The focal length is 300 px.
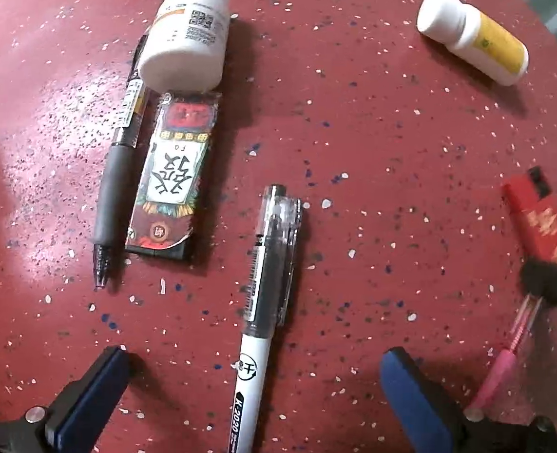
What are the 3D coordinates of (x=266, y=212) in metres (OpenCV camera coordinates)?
(-0.004, -0.005, 0.104)

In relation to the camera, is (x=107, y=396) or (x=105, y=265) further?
(x=105, y=265)

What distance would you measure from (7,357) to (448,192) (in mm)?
225

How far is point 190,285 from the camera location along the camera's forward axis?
0.344 feet

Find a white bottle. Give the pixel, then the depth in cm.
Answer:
(189, 34), 8.7 cm

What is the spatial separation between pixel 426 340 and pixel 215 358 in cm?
8.7

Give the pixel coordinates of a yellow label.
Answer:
(480, 41)

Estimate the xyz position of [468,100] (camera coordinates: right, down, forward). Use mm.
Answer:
(103, -72, 129)

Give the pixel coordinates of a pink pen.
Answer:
(500, 365)

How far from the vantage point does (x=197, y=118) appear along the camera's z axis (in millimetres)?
103

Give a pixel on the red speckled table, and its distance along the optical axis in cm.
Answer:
[384,151], 11.9 cm

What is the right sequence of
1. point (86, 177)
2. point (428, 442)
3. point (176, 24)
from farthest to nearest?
point (86, 177) > point (176, 24) > point (428, 442)

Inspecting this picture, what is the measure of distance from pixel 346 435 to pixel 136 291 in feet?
0.34

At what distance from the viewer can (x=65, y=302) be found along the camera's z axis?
99 millimetres

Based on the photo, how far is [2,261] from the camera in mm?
98

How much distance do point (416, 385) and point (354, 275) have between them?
0.05 meters

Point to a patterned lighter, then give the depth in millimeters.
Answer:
(174, 175), 99 millimeters

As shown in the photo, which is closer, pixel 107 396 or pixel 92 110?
pixel 107 396

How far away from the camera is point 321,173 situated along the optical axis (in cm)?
11.5

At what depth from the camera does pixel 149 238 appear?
0.313 feet

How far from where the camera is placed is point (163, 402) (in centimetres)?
9.7

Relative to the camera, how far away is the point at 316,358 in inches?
4.12
